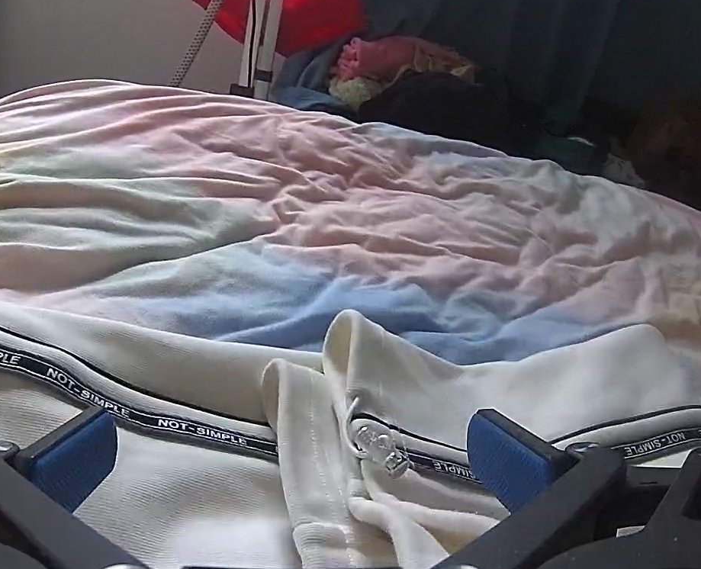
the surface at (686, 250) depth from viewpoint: 0.70 metres.
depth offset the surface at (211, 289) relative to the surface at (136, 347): 0.11 metres.
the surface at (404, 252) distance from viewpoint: 0.50 metres.
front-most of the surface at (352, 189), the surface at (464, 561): The surface at (464, 561).
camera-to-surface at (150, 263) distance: 0.38 metres.
